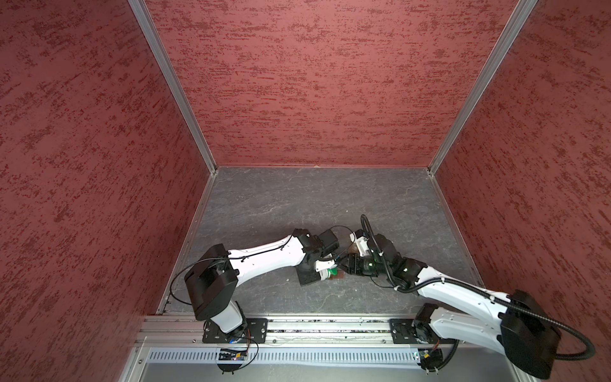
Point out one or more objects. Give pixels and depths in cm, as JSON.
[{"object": "white slotted cable duct", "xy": [203, 357], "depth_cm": 72.1}]
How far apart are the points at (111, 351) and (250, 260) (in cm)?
57.1
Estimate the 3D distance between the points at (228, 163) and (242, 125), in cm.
29.7
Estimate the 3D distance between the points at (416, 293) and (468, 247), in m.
0.58
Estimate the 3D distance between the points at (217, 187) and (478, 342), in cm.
112.8
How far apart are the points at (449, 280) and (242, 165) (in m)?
1.09
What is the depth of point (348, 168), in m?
1.25
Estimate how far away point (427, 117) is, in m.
1.04
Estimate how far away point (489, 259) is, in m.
0.88
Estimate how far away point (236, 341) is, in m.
0.73
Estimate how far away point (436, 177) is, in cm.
125.9
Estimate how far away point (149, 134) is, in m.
0.80
